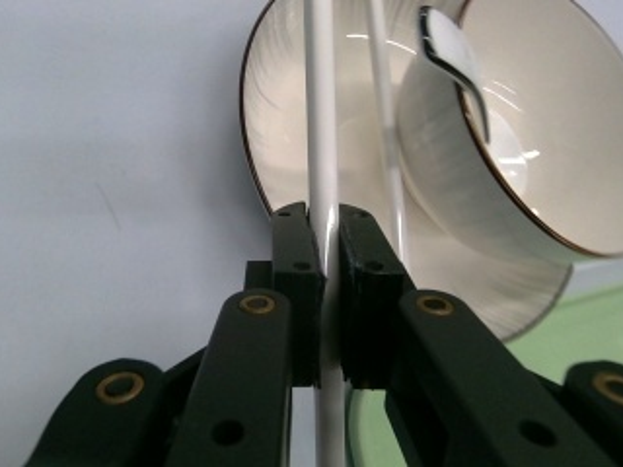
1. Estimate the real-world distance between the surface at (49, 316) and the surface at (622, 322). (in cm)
30.0 centimeters
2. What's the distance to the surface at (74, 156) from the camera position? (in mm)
154 millimeters
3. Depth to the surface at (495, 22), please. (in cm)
19.2 centimeters
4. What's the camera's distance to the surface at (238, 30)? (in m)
0.200 meters
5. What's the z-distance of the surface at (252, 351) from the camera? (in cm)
6.1 centimeters
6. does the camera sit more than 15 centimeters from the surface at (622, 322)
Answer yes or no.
Yes
